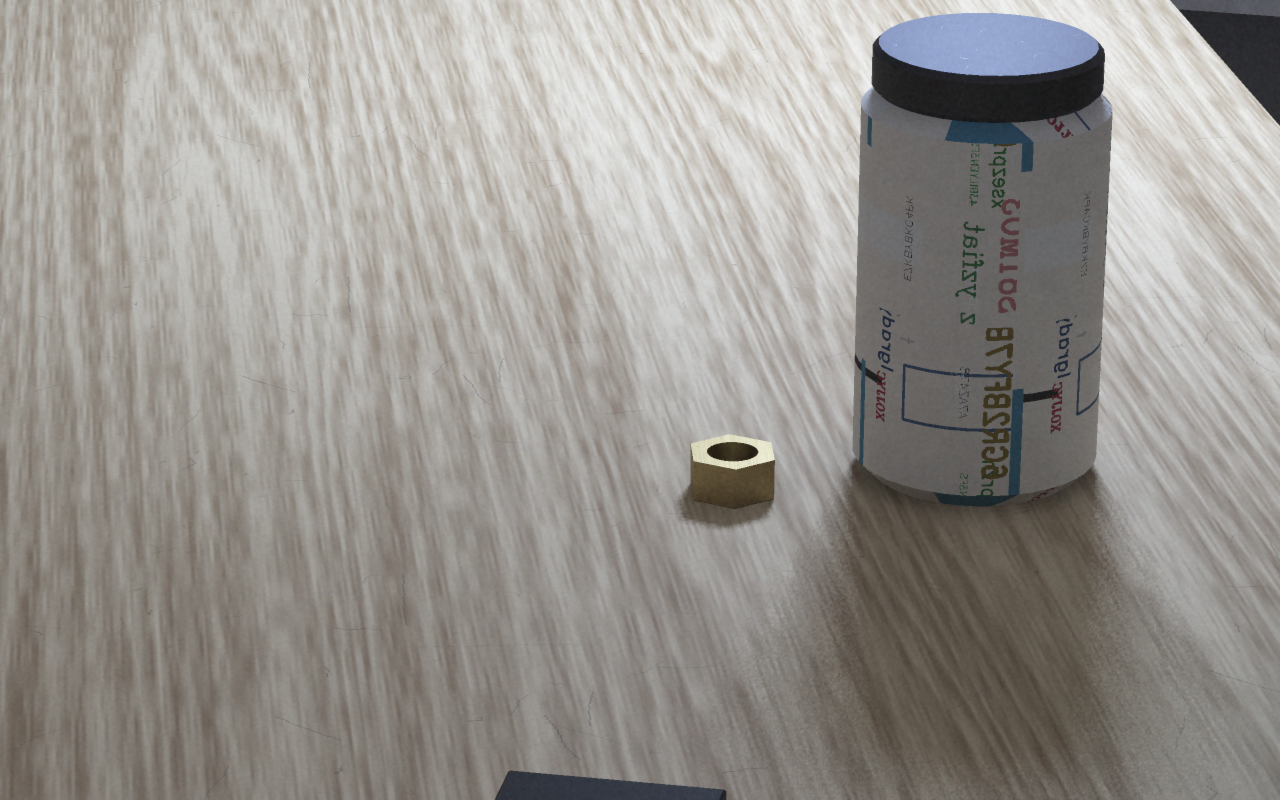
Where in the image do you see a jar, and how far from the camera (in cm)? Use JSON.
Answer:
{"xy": [981, 258], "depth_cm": 129.5}

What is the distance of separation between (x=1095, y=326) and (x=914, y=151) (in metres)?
0.087

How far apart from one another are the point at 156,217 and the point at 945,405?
1.297ft

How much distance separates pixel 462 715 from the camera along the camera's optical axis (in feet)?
3.901

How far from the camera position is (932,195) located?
1292mm

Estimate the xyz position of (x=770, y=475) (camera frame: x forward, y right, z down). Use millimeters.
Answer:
(1332, 41, 24)

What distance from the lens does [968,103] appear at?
4.204 ft

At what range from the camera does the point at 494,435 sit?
1386 mm

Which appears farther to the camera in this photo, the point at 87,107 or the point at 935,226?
the point at 87,107

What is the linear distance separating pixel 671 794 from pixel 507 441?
0.379 metres

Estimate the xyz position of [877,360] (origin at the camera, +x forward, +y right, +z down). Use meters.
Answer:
(1.327, 0.075, -0.012)

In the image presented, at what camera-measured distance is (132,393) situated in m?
1.419

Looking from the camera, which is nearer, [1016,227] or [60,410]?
[1016,227]

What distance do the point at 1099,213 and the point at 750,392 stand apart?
0.163 meters

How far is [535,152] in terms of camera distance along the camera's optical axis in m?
1.664

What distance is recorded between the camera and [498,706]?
1.195 meters

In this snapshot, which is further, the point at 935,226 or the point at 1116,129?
the point at 1116,129

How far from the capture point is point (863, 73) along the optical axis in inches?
69.46
